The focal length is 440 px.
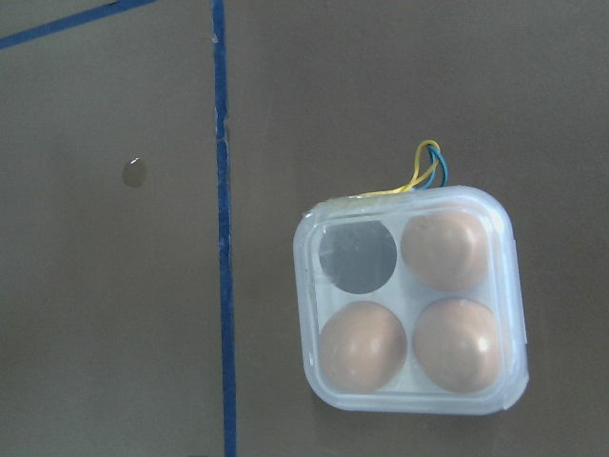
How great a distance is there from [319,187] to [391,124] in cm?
5.8

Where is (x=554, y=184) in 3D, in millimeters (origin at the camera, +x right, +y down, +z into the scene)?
(131, -23, 232)

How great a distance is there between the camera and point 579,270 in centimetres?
22.7

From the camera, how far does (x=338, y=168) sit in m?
0.275

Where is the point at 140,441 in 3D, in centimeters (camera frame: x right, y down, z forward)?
(-12.3, 16.0, 32.7)

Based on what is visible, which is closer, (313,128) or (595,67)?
(595,67)

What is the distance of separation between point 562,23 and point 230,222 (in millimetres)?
226

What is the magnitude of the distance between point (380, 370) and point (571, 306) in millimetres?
107

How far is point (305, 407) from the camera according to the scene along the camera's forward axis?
0.920 feet

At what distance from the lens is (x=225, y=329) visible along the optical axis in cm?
30.3

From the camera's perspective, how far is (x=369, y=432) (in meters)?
0.265

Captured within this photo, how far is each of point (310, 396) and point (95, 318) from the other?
18.4 cm

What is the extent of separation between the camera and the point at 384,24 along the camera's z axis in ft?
0.872

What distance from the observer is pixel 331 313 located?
0.237 metres

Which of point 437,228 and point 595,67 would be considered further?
point 595,67

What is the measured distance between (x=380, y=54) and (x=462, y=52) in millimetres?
48

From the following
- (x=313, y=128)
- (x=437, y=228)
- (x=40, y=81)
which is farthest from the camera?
(x=40, y=81)

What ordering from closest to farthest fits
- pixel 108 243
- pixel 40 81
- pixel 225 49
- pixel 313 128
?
pixel 313 128 < pixel 225 49 < pixel 108 243 < pixel 40 81

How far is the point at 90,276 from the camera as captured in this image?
13.68 inches

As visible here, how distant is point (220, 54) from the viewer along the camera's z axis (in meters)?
0.307

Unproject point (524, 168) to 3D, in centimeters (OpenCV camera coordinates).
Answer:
(11.8, -3.1, 23.7)

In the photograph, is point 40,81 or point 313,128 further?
point 40,81

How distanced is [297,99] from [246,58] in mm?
49
